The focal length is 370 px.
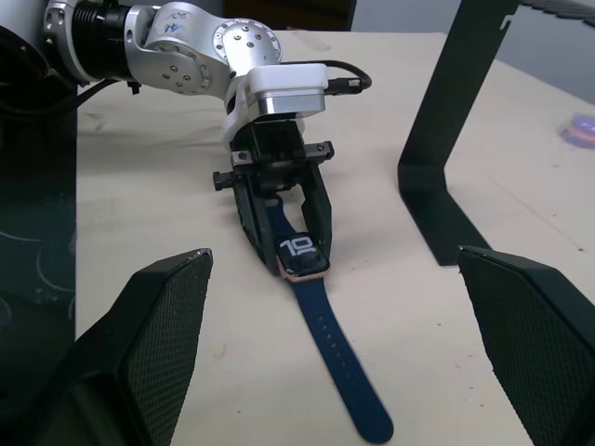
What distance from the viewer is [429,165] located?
0.36 metres

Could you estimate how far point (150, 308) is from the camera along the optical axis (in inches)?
2.60

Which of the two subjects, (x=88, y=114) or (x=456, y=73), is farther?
(x=88, y=114)

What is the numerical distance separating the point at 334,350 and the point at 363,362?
0.060 feet

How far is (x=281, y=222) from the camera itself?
28.4cm

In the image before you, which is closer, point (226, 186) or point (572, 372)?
point (572, 372)

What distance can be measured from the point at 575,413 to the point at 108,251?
0.26m

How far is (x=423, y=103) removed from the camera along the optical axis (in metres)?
0.31

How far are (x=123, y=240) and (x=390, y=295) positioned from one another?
0.632 feet

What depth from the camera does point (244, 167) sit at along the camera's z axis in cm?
25.9

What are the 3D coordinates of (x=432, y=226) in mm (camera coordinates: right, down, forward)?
(118, 6, 316)

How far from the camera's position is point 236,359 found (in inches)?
7.94

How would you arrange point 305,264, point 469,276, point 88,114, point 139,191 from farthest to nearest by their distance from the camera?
point 88,114
point 139,191
point 305,264
point 469,276

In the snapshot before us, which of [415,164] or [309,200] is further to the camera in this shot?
[415,164]

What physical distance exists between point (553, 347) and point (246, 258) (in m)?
0.21

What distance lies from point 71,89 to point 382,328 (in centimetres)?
32.8

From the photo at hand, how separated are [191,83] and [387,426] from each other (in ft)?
0.89

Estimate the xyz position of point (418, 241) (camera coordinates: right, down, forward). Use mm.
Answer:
(101, 18, 300)

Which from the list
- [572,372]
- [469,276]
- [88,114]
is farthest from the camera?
[88,114]

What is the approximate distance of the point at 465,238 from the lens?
30.9 cm

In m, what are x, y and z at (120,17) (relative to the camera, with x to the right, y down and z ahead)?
(-0.132, -0.152, 0.269)

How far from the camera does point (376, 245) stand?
28.7cm

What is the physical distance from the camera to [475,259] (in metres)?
0.09
